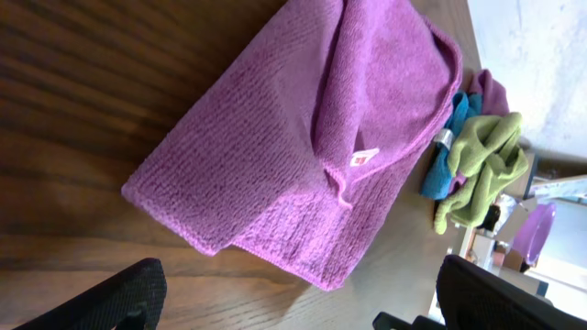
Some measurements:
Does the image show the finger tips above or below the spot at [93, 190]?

below

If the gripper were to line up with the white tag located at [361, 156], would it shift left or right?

right

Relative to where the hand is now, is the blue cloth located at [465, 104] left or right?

right

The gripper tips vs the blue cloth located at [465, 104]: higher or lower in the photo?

lower

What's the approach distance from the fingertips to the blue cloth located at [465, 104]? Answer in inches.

13.7

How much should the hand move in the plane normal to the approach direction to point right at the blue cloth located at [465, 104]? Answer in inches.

right by 9.5, down by 1.4

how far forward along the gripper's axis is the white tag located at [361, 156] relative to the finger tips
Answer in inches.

4.2

